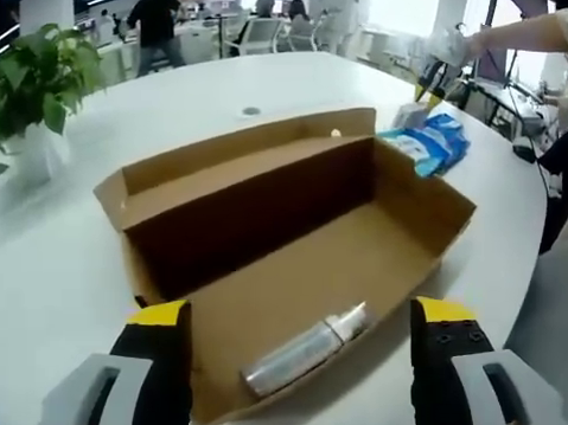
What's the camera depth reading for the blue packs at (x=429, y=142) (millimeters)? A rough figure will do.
Approx. 395 mm
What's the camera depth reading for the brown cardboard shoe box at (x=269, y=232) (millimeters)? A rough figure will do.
Approx. 272 mm
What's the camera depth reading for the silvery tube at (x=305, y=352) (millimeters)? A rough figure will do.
Approx. 169 mm
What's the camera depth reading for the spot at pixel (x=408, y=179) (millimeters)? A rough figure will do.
Approx. 262 mm
